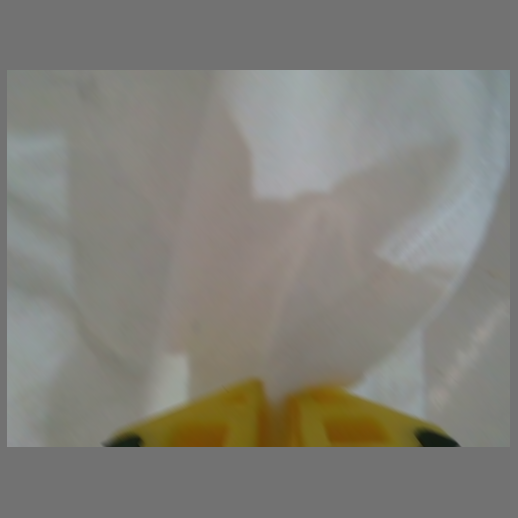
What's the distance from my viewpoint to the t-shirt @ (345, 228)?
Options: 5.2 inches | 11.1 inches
5.2 inches
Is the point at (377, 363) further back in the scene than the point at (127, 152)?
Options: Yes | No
No
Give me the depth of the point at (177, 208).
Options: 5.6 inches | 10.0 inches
5.6 inches
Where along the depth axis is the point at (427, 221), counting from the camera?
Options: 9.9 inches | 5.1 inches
5.1 inches
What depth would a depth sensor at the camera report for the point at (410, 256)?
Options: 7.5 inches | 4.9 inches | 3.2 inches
4.9 inches
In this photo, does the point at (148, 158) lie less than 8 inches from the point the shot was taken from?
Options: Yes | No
Yes
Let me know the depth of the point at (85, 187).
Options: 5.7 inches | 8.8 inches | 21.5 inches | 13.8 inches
5.7 inches
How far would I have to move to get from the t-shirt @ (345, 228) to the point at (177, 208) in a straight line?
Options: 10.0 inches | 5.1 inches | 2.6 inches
2.6 inches
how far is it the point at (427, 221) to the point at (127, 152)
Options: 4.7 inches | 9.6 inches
4.7 inches
